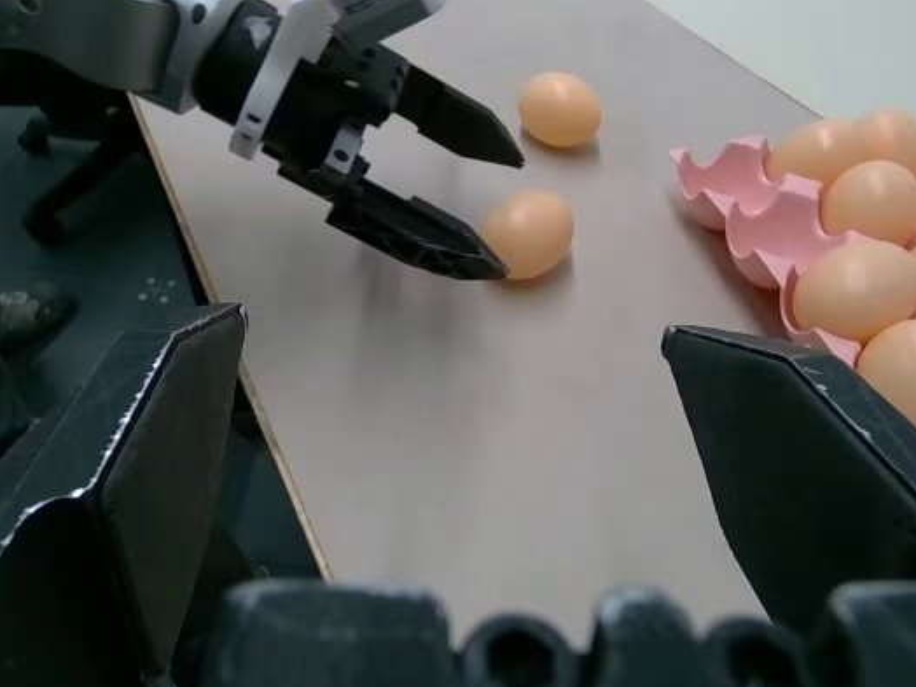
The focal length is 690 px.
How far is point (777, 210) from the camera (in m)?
0.328
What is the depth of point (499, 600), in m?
0.225
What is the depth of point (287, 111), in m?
0.259
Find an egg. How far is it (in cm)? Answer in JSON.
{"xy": [528, 231], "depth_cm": 30.5}
